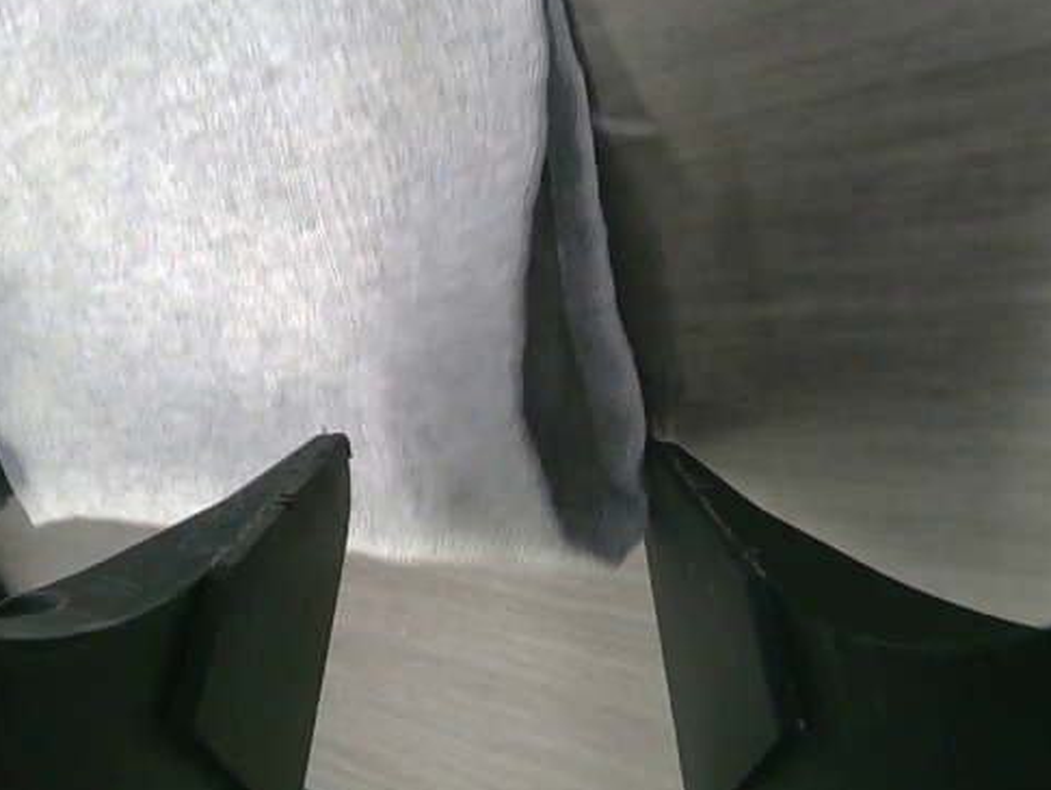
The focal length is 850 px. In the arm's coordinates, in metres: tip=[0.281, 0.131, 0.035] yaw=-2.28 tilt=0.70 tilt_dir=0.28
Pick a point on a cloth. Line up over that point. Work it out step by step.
Cloth: at (195, 104)
Where the gripper would land: (521, 432)
Error right in the image ≈ -0.088 m
Error up in the image ≈ 0.046 m
Image right, in the arm's axes = (cos(yaw), sin(yaw)) = (cos(-2.28), sin(-2.28)) = (-0.651, -0.759)
Image up, in the arm's axes = (-sin(yaw), cos(yaw)) = (0.759, -0.651)
Move = error right × image right + error up × image up = -0.088 × (-0.651, -0.759) + 0.046 × (0.759, -0.651) = (0.092, 0.037) m
Target = tip + move = (0.281, 0.131) + (0.092, 0.037) = (0.373, 0.168) m
Length of the move = √(0.092² + 0.037²) = 0.099 m
Already lined up (within 0.02 m)? 0.099 ≥ 0.02, so no
